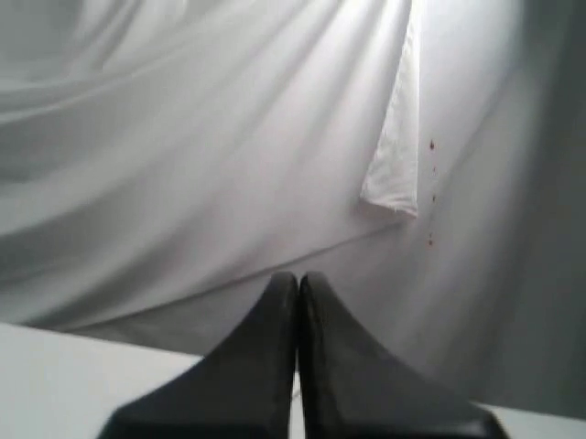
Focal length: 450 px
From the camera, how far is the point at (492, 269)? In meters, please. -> 1.149 meters.
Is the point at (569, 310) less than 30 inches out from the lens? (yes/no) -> No.
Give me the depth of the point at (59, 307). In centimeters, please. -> 131.6 centimeters.
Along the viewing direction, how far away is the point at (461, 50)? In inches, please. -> 43.3 inches.
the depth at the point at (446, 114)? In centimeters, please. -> 112.2 centimeters.
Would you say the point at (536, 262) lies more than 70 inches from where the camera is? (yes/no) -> No.
